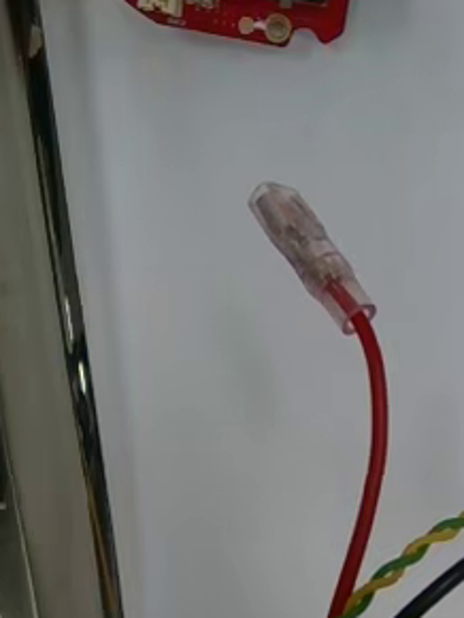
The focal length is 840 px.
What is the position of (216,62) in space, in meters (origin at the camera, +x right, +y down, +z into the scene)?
(-0.003, -0.057, 0.205)

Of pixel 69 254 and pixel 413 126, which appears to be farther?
pixel 69 254

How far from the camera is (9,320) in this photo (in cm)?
20.6

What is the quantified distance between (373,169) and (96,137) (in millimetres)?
68

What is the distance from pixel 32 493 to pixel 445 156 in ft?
0.427

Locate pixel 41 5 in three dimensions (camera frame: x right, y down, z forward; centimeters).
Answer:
(-4.4, -7.0, 21.1)

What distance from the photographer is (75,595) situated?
224 mm

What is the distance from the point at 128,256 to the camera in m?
0.219

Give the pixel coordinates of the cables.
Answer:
(379, 429)

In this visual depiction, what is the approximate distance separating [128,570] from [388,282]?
110 millimetres

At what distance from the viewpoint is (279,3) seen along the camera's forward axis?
0.195 meters

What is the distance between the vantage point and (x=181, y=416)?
0.225 meters

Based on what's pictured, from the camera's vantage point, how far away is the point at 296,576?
0.228 metres

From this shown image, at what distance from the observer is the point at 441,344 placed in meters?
0.208

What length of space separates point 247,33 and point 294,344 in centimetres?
7.4

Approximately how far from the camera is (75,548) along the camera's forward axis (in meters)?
0.225

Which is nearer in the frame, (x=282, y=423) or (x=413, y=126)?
(x=413, y=126)
